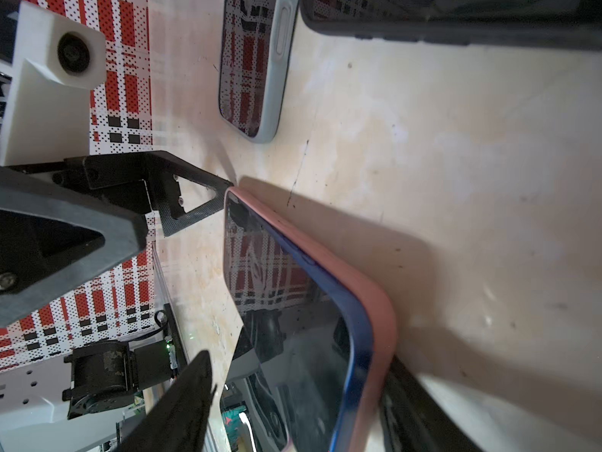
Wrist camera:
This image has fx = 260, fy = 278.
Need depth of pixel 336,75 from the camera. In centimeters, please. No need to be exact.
Looks like 10 cm.

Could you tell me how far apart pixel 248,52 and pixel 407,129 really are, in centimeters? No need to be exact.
Around 10 cm.

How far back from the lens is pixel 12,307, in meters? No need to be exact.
0.11 m, roughly.

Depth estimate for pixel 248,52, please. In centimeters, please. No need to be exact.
Somewhere near 14 cm.

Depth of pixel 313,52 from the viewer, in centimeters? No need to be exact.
The camera is 11 cm from pixel 313,52.

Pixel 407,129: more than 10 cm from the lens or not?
No

